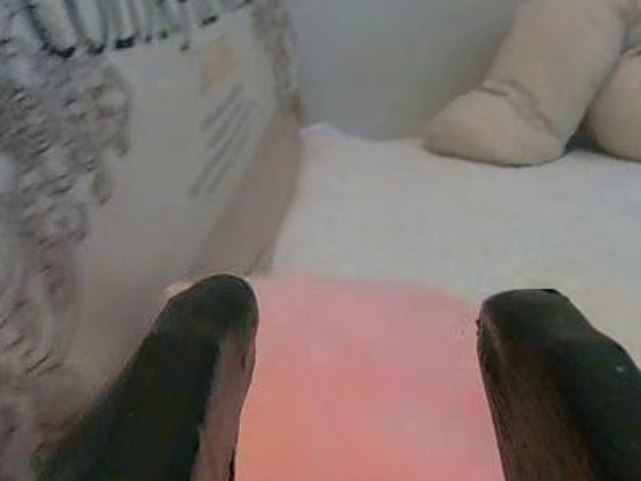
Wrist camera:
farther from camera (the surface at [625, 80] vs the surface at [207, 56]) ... The surface at [625, 80]
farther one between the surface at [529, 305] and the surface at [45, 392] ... The surface at [45, 392]
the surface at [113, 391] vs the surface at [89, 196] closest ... The surface at [113, 391]
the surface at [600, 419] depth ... 66 mm
